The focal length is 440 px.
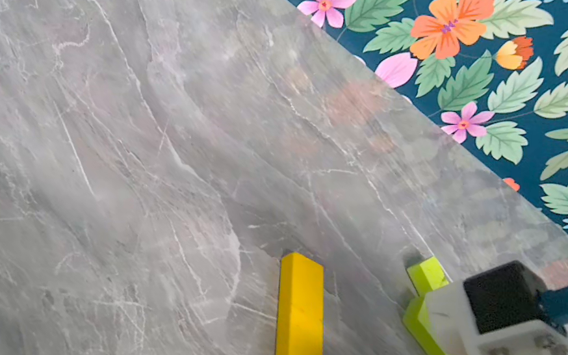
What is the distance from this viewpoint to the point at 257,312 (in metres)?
0.295

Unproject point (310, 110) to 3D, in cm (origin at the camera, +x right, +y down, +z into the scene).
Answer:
(1.9, -5.8, 45.1)

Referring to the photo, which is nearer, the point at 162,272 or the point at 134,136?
the point at 162,272

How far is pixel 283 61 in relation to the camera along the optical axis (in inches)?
17.94

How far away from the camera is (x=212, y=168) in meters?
0.328

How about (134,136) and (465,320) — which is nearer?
(465,320)

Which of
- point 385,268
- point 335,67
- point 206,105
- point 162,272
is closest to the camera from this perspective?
point 162,272

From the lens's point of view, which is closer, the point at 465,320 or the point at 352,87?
the point at 465,320

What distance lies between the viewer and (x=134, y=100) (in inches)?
12.03

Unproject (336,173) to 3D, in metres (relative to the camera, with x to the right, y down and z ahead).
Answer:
(0.043, -0.001, 0.433)

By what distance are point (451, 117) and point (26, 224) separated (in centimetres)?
53.1

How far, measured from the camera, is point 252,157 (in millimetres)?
364

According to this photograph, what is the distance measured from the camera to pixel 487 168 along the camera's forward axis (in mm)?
650

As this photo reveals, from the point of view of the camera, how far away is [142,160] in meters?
0.286

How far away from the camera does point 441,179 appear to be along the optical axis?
55.8 centimetres

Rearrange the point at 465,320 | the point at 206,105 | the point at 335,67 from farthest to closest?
1. the point at 335,67
2. the point at 206,105
3. the point at 465,320

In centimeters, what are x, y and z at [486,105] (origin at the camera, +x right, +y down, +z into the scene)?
(22.2, -7.2, 60.6)

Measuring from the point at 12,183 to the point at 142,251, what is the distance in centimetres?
8.5

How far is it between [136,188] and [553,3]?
1.502 ft

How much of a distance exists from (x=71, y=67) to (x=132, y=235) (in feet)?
0.386

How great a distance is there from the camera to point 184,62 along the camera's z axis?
0.360 metres

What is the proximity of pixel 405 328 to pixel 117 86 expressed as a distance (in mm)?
299

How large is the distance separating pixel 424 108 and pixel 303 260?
34.5 centimetres
